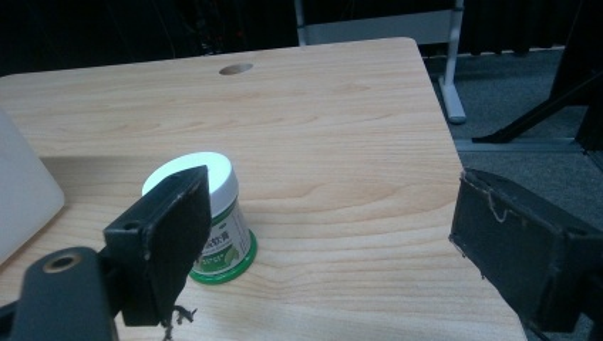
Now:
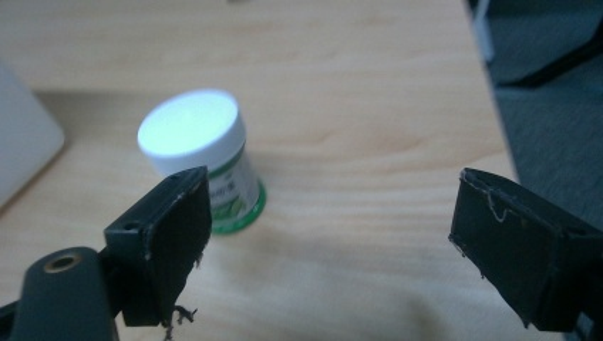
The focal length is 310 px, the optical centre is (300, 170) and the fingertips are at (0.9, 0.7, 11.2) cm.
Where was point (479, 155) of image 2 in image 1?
[448, 200]
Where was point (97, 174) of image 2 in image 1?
[95, 233]
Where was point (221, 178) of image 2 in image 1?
[216, 227]
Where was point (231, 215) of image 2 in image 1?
[224, 262]
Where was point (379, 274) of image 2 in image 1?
[365, 313]
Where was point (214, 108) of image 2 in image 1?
[210, 165]
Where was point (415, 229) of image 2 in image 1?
[396, 269]
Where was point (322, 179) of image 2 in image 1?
[308, 228]
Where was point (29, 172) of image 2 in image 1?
[28, 232]
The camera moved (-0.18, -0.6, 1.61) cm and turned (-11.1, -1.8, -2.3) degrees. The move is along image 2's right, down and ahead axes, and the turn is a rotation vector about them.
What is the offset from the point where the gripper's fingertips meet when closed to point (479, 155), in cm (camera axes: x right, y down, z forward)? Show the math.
Same point in image 1: (448, 200)
Lens distortion: small, but the point shifts too little to triangulate reliably
Depth ≈ 15.9 cm
Right of the camera = (x - centre x) * depth / focal length = (479 - 300) * 15.9 / 310 = 9.2 cm
Down from the camera = (y - centre y) * depth / focal length = (155 - 170) * 15.9 / 310 = -0.8 cm
From the fingertips = (right, down, depth) - fingertips = (9.2, -0.8, 15.9) - (0.9, 0.7, 11.2) = (8.3, -1.5, 4.7) cm
Would the fingertips close on that exact spot? no
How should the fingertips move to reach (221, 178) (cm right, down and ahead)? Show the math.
Same point in image 1: (216, 227)
Lens distortion: small
Without the rotation = (216, 227) rotated by (11.1, 1.8, 2.3) degrees = (227, 163)
Shift in y = 163 - 178 = -15 px
Pixels from centre = 163 - 170 = -7 px
Depth = (focal length * move down - pixels from centre * move ahead) / shift = (310 * (-0.6) - (-7) * 1.61) / (-15) = (-186 - (-11.27)) / (-15) = -174.73 / (-15) = 11.6 cm
Right of the camera = (x - centre x) * depth / focal length = (221 - 300) * 11.6 / 310 = -3.0 cm
Down from the camera = (y - centre y) * depth / focal length = (178 - 170) * 11.6 / 310 = 0.3 cm
From the fingertips = (right, down, depth) - fingertips = (-3.0, 0.3, 11.6) - (0.9, 0.7, 11.2) = (-3.9, -0.4, 0.4) cm
Would the fingertips close on that exact spot? maybe
